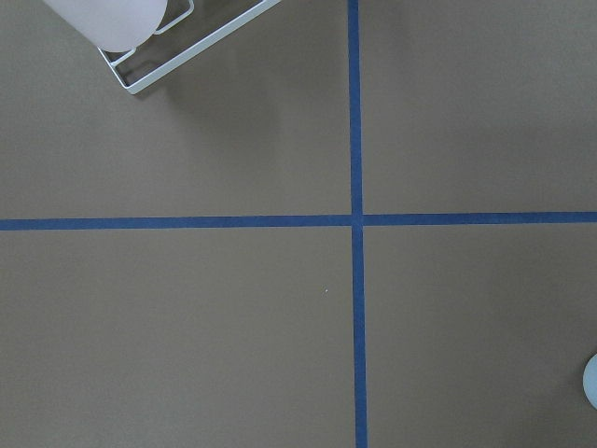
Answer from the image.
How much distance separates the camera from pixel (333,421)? 37.9 cm
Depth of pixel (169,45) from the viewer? 40.5 cm
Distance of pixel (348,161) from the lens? 39.1 cm
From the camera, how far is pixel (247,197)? 39.4 cm
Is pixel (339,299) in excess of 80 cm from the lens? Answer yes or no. no
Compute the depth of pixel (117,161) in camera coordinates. 40.2 cm
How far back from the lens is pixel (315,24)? 40.1 cm
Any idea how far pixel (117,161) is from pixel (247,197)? 12.7 cm
